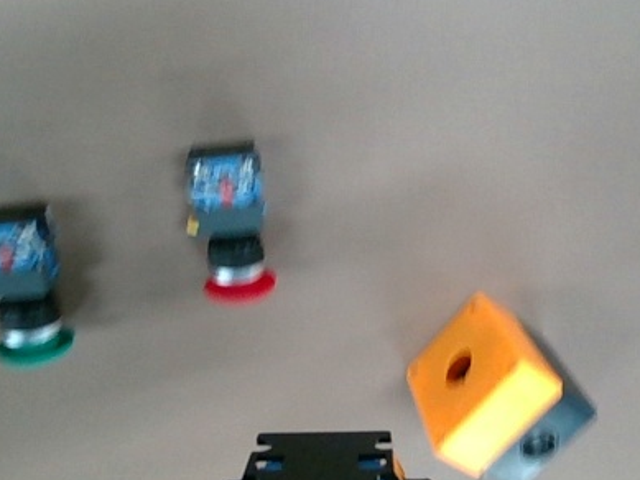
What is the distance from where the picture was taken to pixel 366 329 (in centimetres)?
38.7

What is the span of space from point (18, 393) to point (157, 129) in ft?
0.599

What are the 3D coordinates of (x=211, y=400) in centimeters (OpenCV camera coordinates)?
(-6.7, 10.0, 39.7)

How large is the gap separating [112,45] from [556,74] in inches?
8.72

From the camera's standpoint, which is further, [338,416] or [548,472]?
[548,472]

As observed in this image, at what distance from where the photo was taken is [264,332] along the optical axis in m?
0.380

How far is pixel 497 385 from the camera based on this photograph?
0.324m

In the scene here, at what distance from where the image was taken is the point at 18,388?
0.380 m

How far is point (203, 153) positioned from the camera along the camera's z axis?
322 mm

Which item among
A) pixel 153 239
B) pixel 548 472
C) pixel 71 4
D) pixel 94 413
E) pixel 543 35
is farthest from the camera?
pixel 548 472

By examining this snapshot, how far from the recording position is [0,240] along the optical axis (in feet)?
1.024

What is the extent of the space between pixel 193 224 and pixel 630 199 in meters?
0.251

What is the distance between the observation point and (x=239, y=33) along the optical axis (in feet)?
1.022

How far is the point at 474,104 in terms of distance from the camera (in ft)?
1.098

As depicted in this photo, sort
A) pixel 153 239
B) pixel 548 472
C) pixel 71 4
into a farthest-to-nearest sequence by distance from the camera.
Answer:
pixel 548 472, pixel 153 239, pixel 71 4

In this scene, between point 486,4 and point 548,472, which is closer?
point 486,4

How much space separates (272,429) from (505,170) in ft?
0.722

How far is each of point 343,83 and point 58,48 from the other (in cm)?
13.3

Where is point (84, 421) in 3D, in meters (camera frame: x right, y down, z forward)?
(-0.144, 0.112, 0.394)

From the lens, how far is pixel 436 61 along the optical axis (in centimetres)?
32.4

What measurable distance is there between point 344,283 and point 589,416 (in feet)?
0.516

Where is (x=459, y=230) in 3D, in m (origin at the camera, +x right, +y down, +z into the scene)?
(0.081, -0.005, 0.365)

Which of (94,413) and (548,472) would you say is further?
(548,472)
